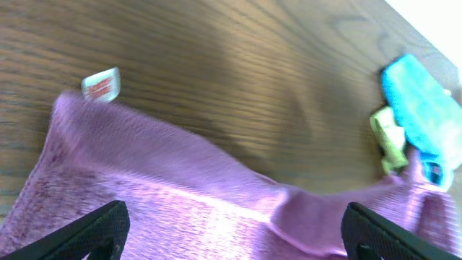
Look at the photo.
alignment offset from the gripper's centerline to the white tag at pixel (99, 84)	left 0.079 m and up 0.036 m
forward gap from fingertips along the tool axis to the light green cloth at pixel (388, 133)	0.223 m
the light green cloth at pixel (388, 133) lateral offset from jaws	right 0.220 m
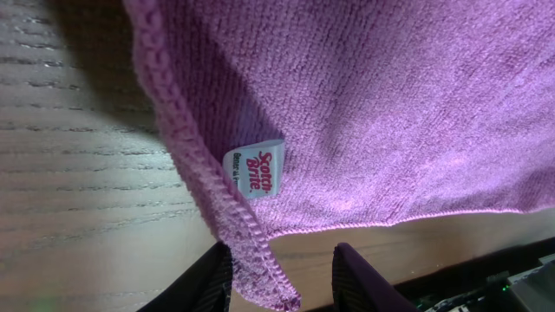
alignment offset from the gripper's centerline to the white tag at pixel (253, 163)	left 0.008 m and up 0.028 m
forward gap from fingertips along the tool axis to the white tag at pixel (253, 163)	0.014 m
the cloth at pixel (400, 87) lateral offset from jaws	right 0.042 m
